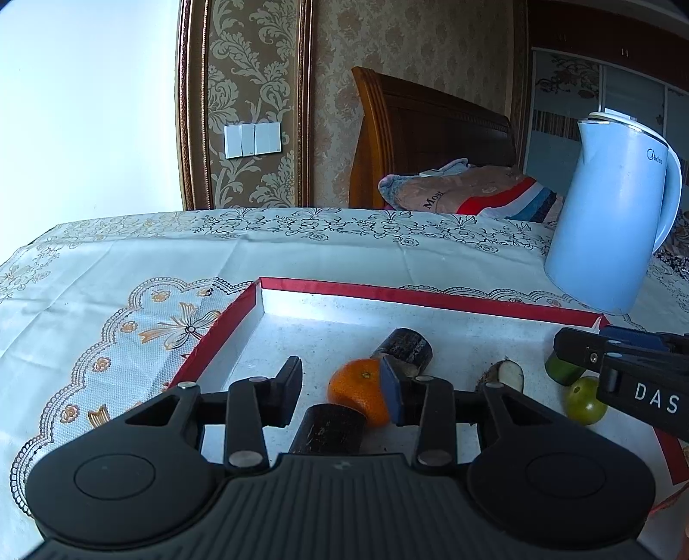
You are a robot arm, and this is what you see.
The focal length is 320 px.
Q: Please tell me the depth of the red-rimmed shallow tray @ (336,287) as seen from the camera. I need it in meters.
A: About 0.254 meters from the camera.
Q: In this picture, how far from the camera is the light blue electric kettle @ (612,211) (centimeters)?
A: Roughly 26.3 centimeters.
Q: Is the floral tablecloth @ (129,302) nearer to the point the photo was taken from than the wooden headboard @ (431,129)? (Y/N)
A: Y.
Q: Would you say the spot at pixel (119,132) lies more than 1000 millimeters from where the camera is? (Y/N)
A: N.
